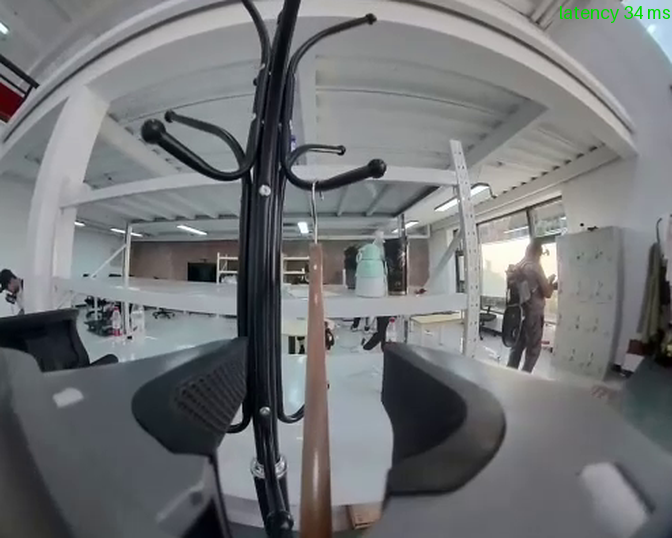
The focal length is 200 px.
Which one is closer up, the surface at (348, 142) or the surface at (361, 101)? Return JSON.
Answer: {"answer": "surface at (361, 101)"}
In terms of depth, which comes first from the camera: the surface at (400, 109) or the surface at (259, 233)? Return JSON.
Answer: {"answer": "surface at (259, 233)"}
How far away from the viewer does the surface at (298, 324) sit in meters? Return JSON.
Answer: {"answer_m": 2.81}
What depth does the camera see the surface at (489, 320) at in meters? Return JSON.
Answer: {"answer_m": 3.74}
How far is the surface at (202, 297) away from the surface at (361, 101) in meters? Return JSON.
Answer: {"answer_m": 1.77}
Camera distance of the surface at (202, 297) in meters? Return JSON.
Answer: {"answer_m": 0.57}
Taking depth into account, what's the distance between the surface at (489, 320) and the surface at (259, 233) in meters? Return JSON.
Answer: {"answer_m": 4.91}
